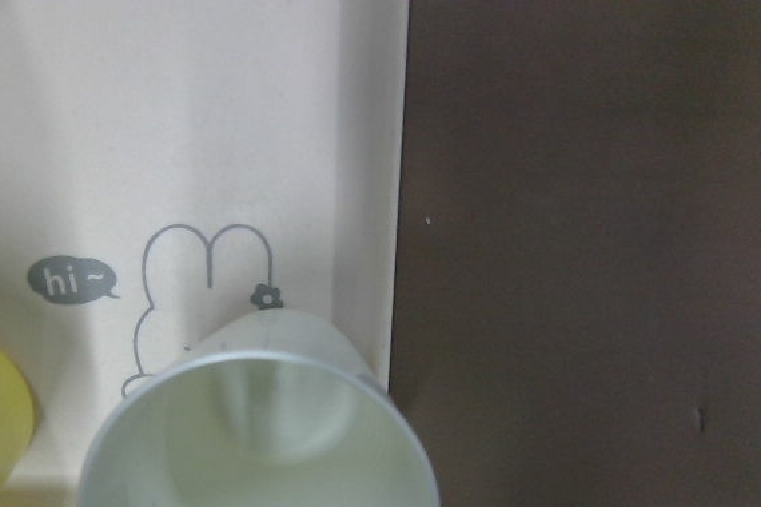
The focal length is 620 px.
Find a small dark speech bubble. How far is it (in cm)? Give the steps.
Location: (62, 279)
Edge pixels: (28, 279), (116, 279)
Size in the image = 116 - 28 = 88 px
Actual size ~ 2.8 cm
Depth = focal length * actual size / size in the image = 620 * 2.8 / 88 = 19.7 cm
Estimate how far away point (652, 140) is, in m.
0.197
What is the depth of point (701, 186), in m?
0.201
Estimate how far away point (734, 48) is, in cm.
19.0
